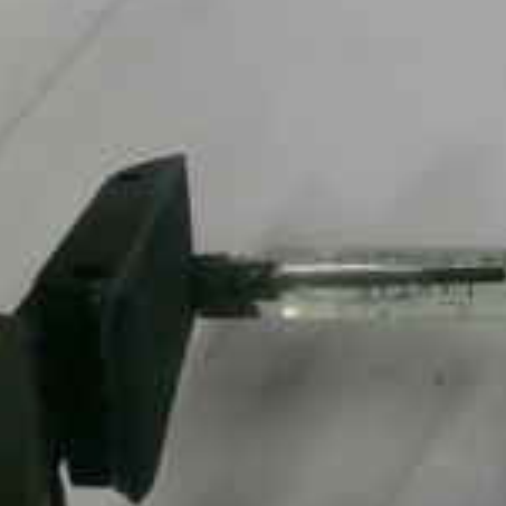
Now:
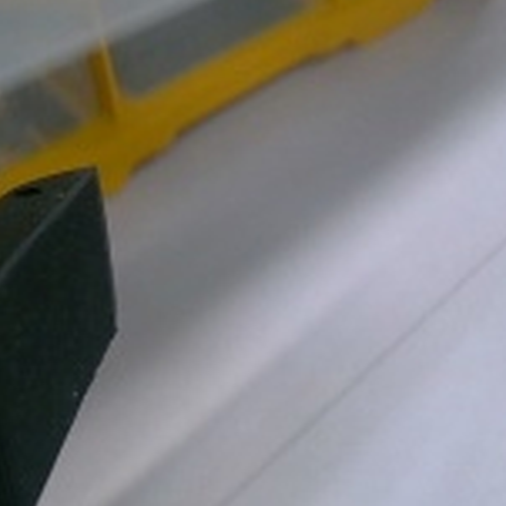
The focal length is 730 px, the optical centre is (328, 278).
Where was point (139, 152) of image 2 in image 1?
out of view
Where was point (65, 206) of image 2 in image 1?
on the gripper
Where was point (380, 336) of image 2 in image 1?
out of view
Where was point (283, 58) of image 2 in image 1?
out of view
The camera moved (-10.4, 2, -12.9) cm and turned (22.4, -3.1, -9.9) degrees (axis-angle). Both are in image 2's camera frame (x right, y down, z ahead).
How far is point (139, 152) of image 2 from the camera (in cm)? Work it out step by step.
Same point in image 1: out of view, so can't triangulate
Estimated depth ≈ 28.4 cm
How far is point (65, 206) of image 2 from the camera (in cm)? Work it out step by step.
Same point in image 1: it moves with the camera, so can't triangulate
Estimated depth ≈ 9.3 cm
